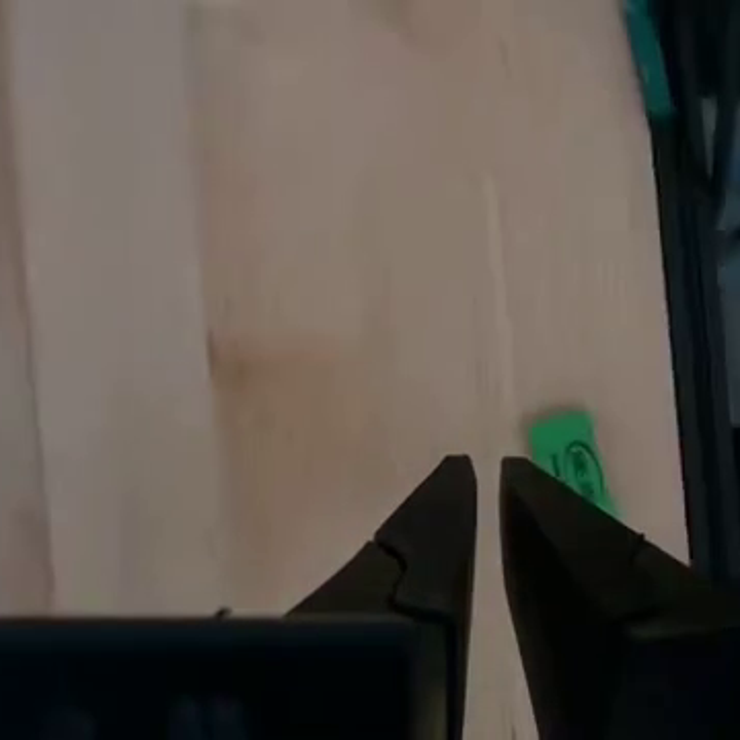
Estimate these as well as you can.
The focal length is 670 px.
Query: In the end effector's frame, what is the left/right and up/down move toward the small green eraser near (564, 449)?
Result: 3.4 centimetres to the right / 4.6 centimetres down
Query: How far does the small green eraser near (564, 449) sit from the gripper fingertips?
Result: approx. 12.3 centimetres
